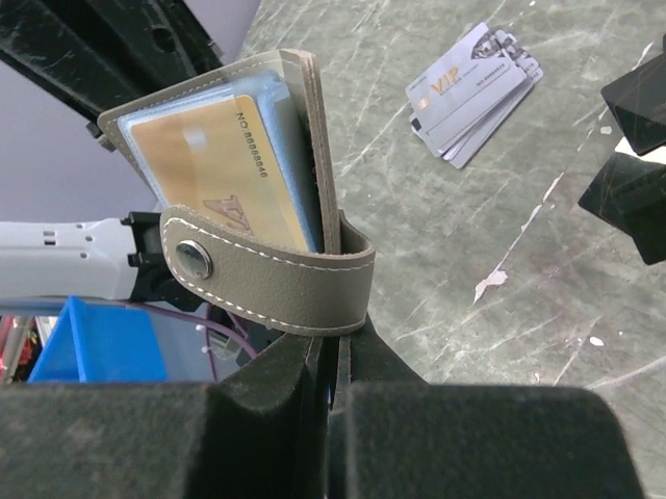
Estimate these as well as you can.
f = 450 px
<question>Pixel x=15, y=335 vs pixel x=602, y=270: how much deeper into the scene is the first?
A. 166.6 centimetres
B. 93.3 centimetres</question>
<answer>B.</answer>
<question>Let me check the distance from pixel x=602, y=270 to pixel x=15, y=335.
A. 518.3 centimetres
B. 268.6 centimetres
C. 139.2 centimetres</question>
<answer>C.</answer>
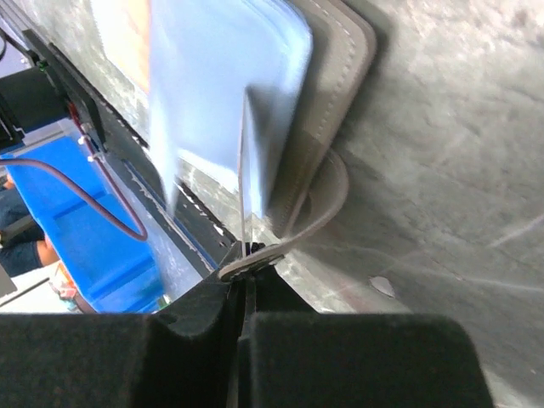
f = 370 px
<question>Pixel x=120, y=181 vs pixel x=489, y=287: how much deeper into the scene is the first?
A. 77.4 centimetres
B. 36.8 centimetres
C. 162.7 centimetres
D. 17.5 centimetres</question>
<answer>B.</answer>
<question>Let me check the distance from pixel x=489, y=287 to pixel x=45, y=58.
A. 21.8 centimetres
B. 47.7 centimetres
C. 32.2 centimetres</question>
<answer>B.</answer>
